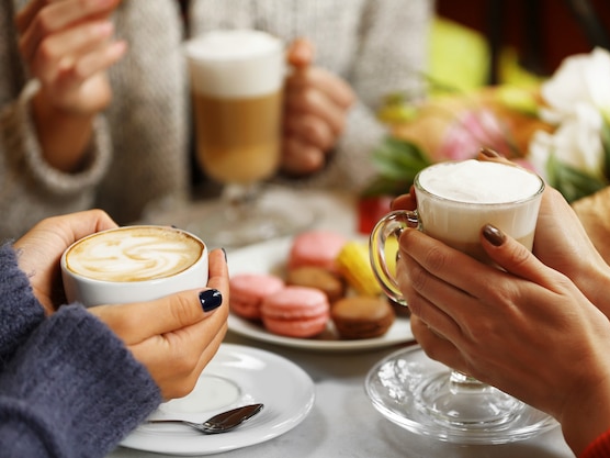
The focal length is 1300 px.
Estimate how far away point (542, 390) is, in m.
0.760
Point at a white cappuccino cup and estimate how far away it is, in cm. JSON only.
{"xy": [133, 265], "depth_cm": 78.6}
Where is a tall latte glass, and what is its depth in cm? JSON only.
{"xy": [460, 231], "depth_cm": 77.4}
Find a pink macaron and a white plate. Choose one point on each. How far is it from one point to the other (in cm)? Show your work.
Pink macaron: pixel (296, 312), depth: about 92.0 cm
White plate: pixel (225, 394), depth: about 83.8 cm
Gap in the image plane: about 6.4 cm
Depth gap = 92.0 - 83.8 = 8.2 cm
Total distance = sqrt(gap in the image plane^2 + depth gap^2) = sqrt(6.4^2 + 8.2^2) = 10.4 cm
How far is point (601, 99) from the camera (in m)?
1.090
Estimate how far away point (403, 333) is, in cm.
93.2
